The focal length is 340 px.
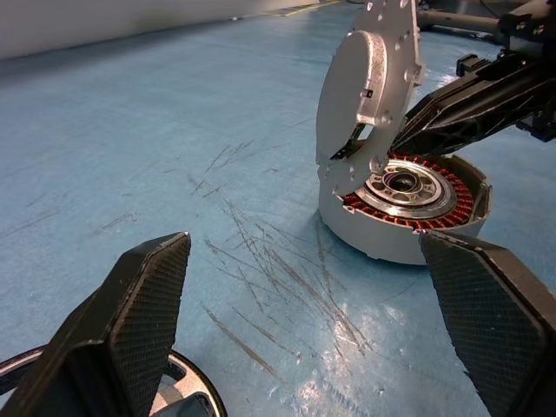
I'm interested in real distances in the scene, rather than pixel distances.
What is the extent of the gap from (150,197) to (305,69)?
13.16 inches

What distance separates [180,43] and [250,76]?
210mm

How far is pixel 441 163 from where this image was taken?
19.9 cm

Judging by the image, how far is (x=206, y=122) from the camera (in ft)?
1.038

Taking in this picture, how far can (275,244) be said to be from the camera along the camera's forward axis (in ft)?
0.620

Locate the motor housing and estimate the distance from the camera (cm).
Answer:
[407,208], 17.0 cm

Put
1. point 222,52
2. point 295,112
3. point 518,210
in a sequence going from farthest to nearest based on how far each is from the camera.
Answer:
point 222,52 → point 295,112 → point 518,210

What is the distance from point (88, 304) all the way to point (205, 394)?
62mm

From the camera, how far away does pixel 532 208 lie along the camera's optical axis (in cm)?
22.6

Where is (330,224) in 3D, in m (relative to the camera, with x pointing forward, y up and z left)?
(0.188, -0.006, -0.029)

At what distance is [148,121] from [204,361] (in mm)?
248

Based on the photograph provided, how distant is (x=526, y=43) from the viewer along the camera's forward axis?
0.154 meters

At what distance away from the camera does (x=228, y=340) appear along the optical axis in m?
0.141

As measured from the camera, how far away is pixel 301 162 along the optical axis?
26.4cm

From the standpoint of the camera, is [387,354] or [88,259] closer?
[387,354]

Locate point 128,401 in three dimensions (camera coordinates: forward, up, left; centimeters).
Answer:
(6.5, -3.6, 2.9)

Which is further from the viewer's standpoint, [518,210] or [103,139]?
[103,139]

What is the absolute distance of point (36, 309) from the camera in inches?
5.88
